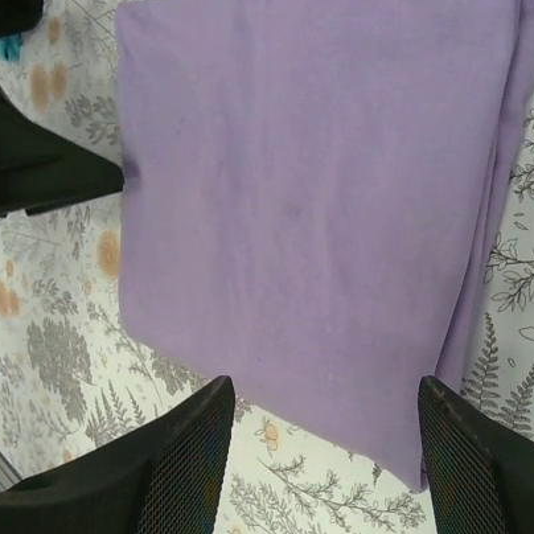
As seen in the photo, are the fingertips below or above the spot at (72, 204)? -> In the photo, the fingertips are below the spot at (72, 204).
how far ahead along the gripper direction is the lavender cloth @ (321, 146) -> The lavender cloth @ (321, 146) is 13.6 cm ahead.
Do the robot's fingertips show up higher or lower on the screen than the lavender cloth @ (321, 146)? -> In the picture, the robot's fingertips appear lower than the lavender cloth @ (321, 146).
